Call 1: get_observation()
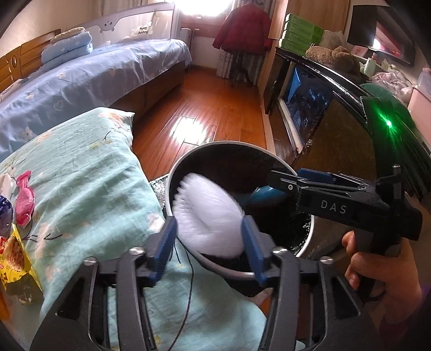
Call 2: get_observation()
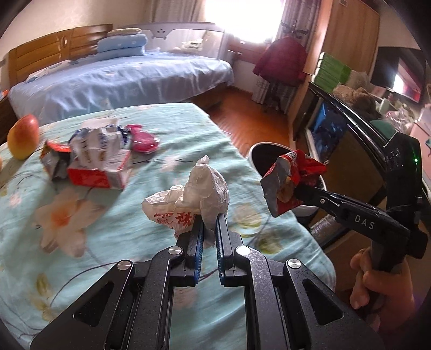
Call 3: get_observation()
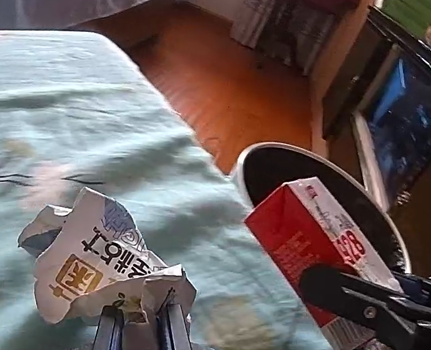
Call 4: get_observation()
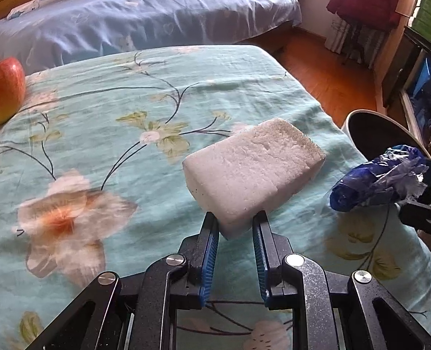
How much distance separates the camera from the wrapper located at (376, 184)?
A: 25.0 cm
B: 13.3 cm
B

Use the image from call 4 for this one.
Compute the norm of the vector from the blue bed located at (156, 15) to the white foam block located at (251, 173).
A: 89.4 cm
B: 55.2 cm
B

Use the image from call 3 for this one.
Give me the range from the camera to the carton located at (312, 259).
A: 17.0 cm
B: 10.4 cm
A

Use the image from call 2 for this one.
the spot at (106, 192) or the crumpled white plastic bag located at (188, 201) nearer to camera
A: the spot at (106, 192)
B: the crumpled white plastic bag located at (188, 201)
B

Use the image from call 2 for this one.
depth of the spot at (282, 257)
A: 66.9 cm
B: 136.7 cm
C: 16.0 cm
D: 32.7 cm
C

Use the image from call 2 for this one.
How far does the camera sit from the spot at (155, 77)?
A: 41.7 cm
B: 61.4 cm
B

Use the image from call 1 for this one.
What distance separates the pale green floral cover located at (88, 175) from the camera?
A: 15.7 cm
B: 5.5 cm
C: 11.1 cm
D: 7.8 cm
A

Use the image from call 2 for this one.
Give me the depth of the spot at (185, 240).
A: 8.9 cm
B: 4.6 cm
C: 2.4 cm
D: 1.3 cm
A

